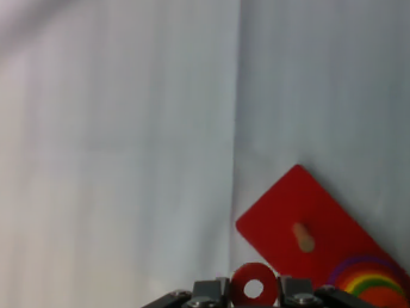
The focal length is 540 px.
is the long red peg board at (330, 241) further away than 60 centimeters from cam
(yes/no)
no
